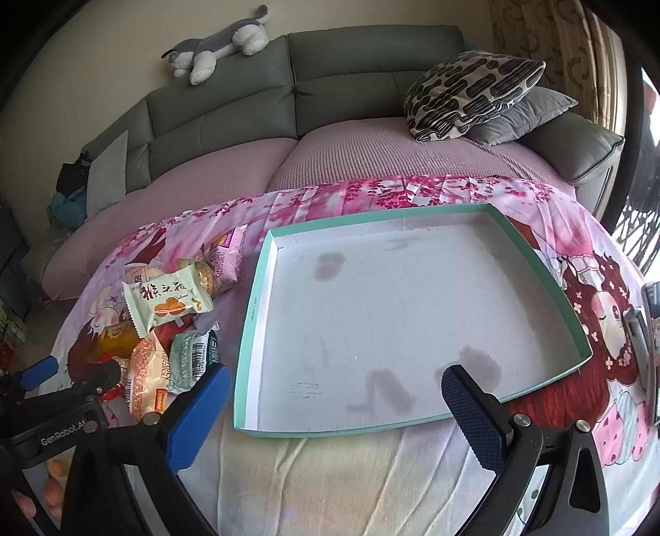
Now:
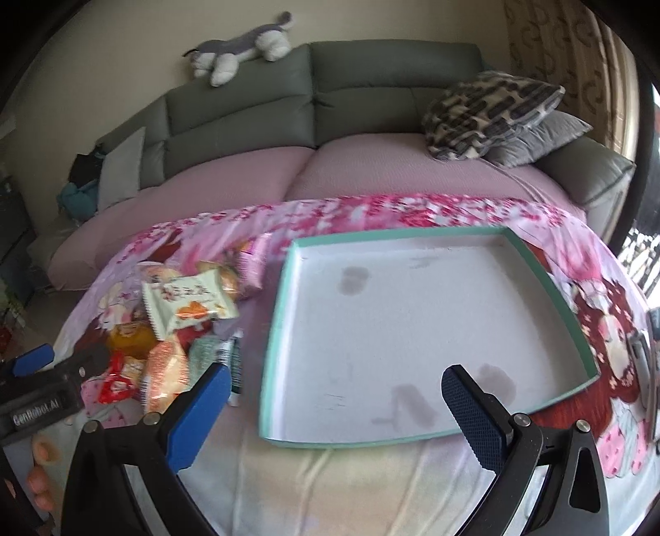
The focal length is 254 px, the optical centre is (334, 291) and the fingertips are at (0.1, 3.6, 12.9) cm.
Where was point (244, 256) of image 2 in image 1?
[220, 250]
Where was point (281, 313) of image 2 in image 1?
[256, 304]
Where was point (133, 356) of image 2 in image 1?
[120, 356]
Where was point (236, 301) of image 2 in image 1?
[214, 295]
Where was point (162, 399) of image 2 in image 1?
[144, 394]
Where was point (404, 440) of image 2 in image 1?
[381, 428]
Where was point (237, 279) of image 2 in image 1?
[213, 273]
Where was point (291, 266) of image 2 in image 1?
[266, 256]
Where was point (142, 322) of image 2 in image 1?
[128, 322]
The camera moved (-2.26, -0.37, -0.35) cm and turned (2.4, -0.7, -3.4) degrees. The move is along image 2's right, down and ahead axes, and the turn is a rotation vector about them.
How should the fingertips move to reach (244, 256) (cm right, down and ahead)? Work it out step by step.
In image 1: (220, 250)
Lens distortion: too large to triangulate
Depth by eye ~ 28.7 cm
Right of the camera ~ -10.7 cm
Down from the camera ~ -4.1 cm
Offset = (right, down, depth) - fingertips = (-10.7, -4.1, 28.7) - (0.1, 3.6, 12.9) = (-10.8, -7.7, 15.8) cm
Between the fingers? no
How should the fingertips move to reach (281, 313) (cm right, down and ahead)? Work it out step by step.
In image 1: (256, 304)
Lens distortion: too large to triangulate
Depth by eye ~ 22.9 cm
Right of the camera ~ -4.9 cm
Down from the camera ~ 2.1 cm
Offset = (right, down, depth) - fingertips = (-4.9, 2.1, 22.9) - (0.1, 3.6, 12.9) = (-5.0, -1.5, 10.0) cm
Between the fingers? no
